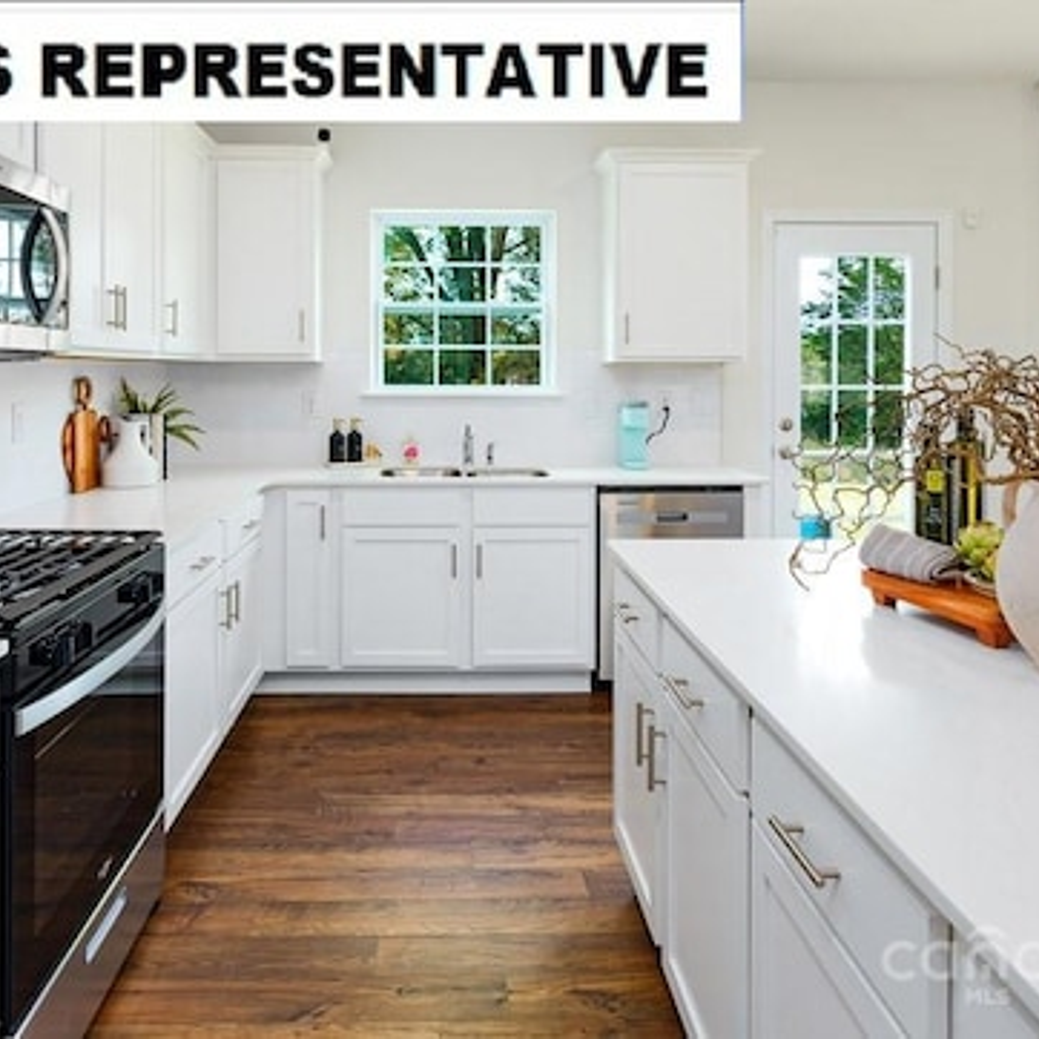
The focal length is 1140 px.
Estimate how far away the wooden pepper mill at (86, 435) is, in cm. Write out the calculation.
Edge pixels: (83, 375), (83, 493)
Actual span ≈ 38.3 cm
Span in the image = 493 - 375 = 118 px
Depth = focal length · actual span / span in the image = 1140 · 38.3 / 118 = 370.0 cm
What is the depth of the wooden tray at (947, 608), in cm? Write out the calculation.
Edge pixels: (860, 574), (1011, 630)
Actual span ≈ 24.3 cm
Span in the image = √((1011 - 860)² + (630 - 574)²) = 161 px
Depth = focal length · actual span / span in the image = 1140 · 24.3 / 161 = 172.1 cm
